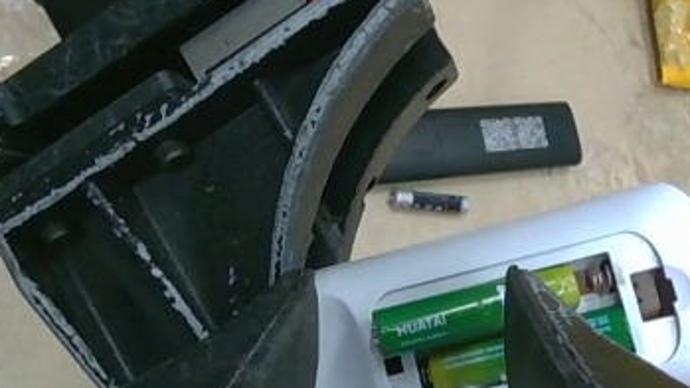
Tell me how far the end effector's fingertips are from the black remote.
29.5 centimetres
